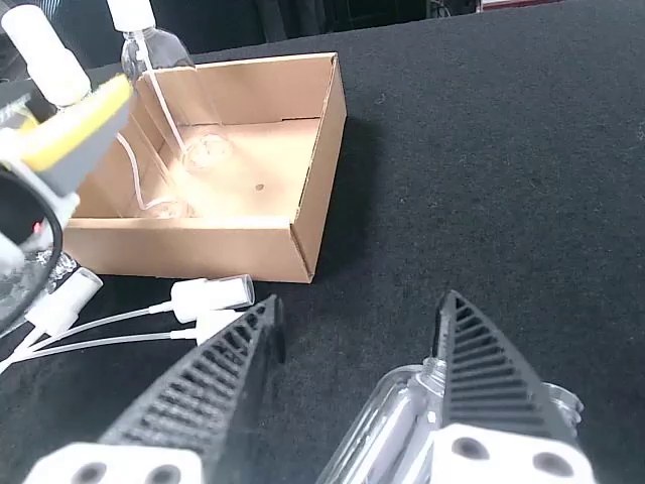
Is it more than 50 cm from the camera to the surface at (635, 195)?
No.
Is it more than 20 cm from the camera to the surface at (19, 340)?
Yes.
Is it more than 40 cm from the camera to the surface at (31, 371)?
No.
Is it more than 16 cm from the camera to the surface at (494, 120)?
Yes.
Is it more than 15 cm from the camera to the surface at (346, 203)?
Yes.
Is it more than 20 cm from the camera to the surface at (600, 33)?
Yes.
